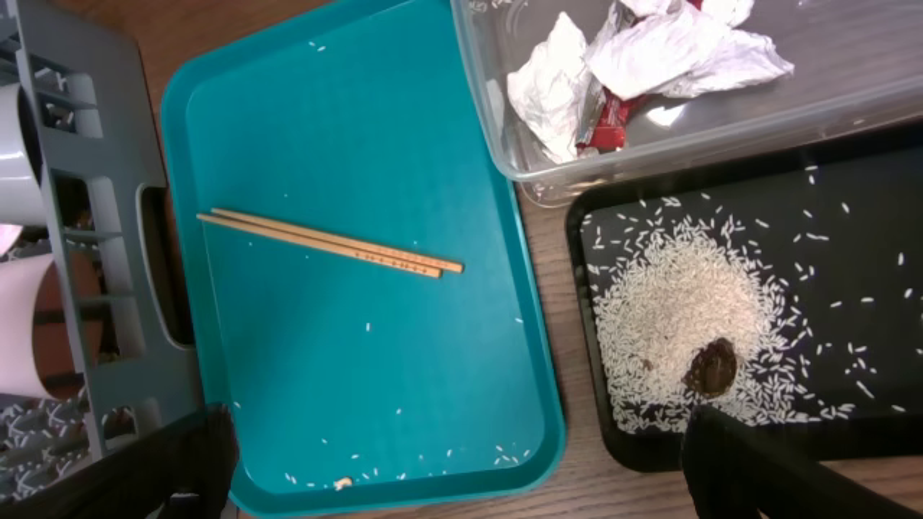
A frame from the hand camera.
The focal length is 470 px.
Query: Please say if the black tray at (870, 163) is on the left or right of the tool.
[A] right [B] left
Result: [A] right
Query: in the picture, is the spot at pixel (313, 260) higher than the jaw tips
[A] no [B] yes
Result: [B] yes
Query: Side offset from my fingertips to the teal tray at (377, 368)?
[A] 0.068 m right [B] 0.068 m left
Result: [B] 0.068 m left
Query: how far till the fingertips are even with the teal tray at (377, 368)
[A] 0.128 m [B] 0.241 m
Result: [B] 0.241 m
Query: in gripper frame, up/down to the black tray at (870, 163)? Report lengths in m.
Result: 0.002 m up.
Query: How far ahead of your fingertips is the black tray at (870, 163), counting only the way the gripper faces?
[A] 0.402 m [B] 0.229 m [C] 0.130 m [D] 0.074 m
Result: [B] 0.229 m
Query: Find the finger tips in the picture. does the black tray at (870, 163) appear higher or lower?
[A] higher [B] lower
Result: [A] higher
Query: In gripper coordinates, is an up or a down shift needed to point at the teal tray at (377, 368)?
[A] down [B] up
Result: [A] down
